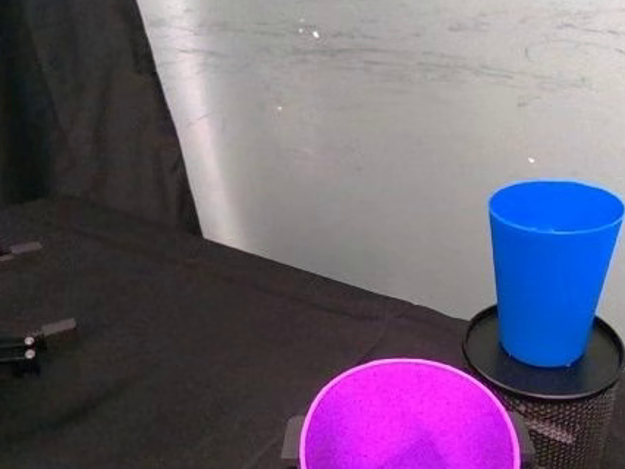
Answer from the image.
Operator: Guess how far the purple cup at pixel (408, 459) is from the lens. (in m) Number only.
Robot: 0.165
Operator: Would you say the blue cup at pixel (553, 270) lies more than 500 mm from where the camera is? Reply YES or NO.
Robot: NO.
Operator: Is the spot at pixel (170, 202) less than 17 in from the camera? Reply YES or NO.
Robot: NO.
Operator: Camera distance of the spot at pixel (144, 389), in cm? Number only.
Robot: 45.1
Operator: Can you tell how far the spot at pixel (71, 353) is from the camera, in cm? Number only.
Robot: 50.2
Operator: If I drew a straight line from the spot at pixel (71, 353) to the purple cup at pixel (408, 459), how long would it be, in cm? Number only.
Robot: 41.0
